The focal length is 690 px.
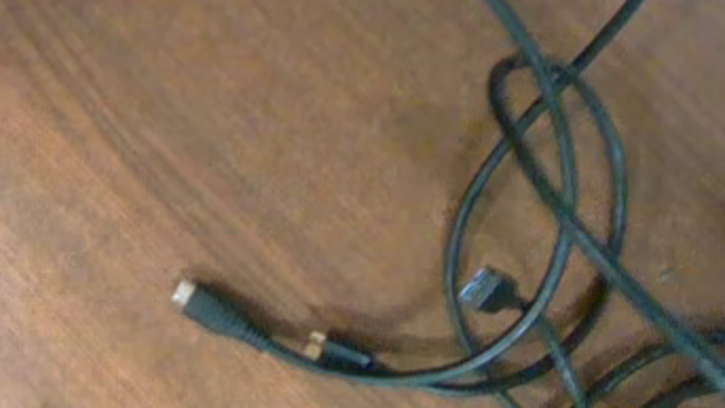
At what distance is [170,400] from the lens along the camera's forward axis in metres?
0.28

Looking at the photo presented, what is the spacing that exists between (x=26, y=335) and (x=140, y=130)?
0.337ft

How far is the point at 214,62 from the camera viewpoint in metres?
0.30

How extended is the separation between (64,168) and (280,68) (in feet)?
0.35

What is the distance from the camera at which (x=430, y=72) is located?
0.32 meters

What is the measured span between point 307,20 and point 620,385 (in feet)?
0.69

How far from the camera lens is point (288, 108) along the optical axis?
30.6 cm

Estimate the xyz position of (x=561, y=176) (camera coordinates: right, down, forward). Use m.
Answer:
(0.085, -0.012, 0.318)

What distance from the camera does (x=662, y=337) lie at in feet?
1.04

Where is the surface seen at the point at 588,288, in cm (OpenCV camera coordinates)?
(9.6, 3.7, 31.5)

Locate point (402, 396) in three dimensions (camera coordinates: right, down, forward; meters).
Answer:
(0.016, 0.082, 0.298)

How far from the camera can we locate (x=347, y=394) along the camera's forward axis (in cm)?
29.5

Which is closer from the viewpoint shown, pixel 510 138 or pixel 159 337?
pixel 159 337

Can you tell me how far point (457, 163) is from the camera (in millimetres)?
314

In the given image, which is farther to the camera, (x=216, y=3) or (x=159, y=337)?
(x=216, y=3)

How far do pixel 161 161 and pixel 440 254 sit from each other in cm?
12.9

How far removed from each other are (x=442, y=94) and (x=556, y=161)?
0.192ft

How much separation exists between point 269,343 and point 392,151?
0.10 m

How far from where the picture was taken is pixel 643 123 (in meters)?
0.33

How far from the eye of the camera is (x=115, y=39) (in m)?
0.30
